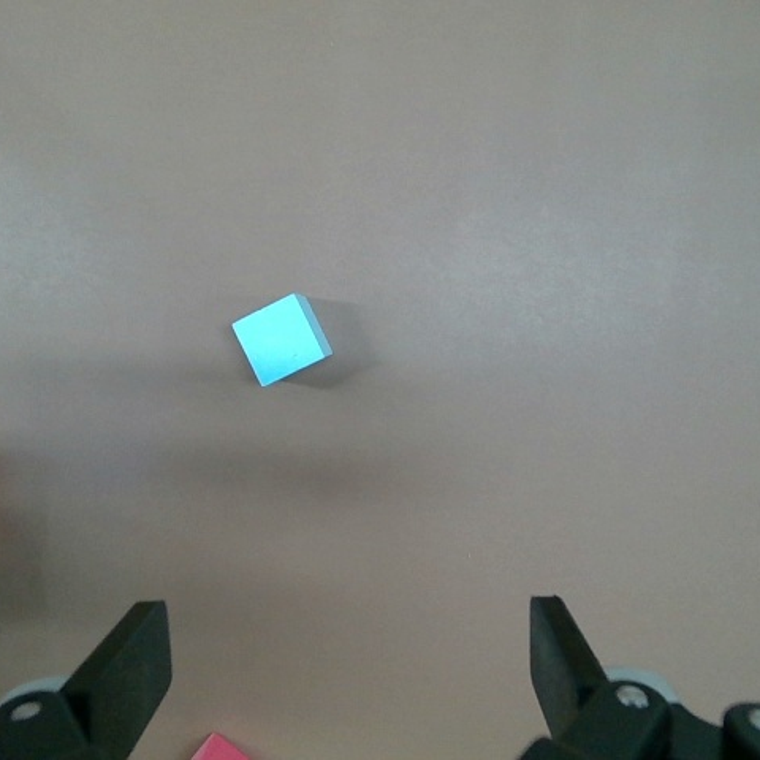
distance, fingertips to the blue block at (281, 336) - 14 inches
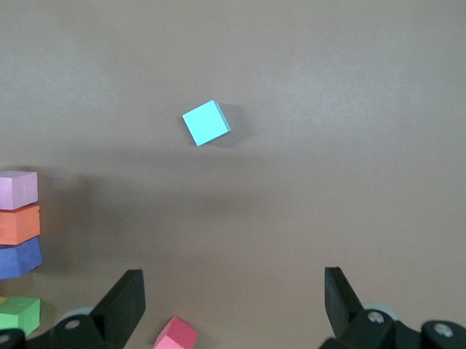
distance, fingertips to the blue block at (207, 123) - 15 inches
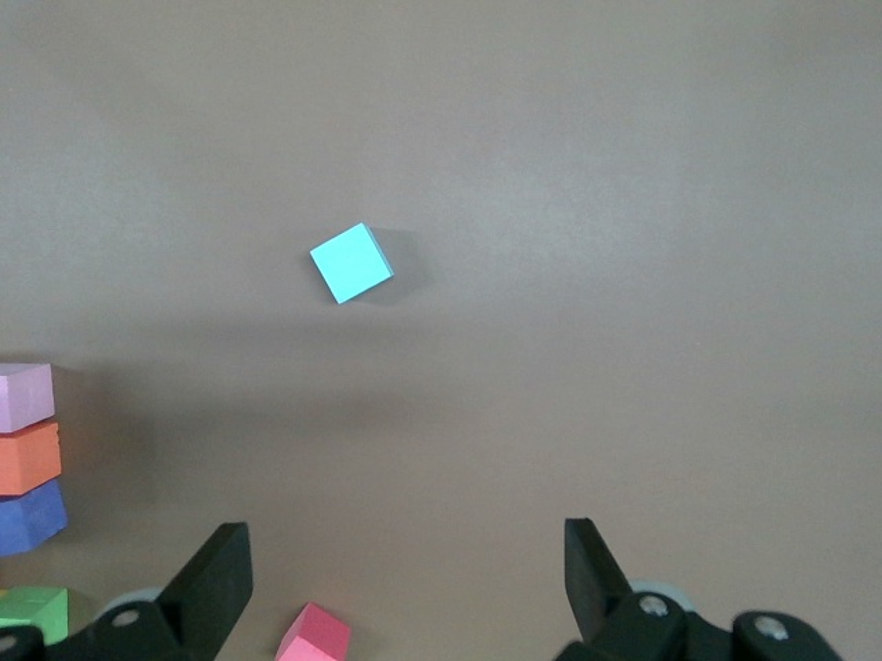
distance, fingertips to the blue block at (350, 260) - 15 inches
